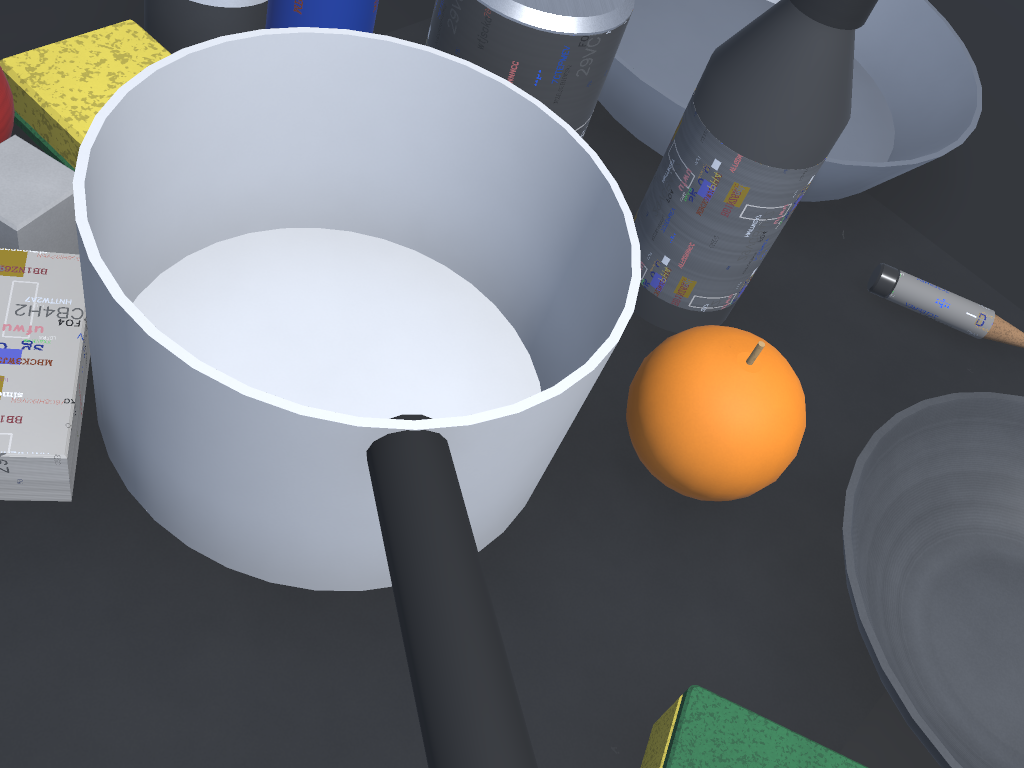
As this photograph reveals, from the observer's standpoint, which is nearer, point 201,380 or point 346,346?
point 201,380

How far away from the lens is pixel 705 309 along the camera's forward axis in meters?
0.451

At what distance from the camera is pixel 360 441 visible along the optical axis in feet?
0.910

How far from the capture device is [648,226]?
438 mm

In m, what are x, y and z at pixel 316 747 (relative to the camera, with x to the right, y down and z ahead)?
(-0.057, 0.107, 0.315)

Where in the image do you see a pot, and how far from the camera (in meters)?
(358, 300), 0.420 meters

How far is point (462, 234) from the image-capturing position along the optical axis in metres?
0.429

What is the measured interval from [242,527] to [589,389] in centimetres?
11.2

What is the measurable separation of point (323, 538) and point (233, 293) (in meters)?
0.129

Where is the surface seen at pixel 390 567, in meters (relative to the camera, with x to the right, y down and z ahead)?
(-0.029, 0.043, 0.254)

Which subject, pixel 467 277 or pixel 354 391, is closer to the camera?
pixel 354 391

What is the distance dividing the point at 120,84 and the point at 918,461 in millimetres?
349

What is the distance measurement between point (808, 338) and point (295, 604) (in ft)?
0.860

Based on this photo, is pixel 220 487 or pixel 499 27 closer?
pixel 220 487

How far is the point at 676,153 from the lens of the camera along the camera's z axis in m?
0.415

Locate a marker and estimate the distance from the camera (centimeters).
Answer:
(942, 305), 50.2 centimeters

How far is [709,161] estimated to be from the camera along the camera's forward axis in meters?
0.399

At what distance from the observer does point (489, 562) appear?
36.8 centimetres

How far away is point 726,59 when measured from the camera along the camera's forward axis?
0.386 m
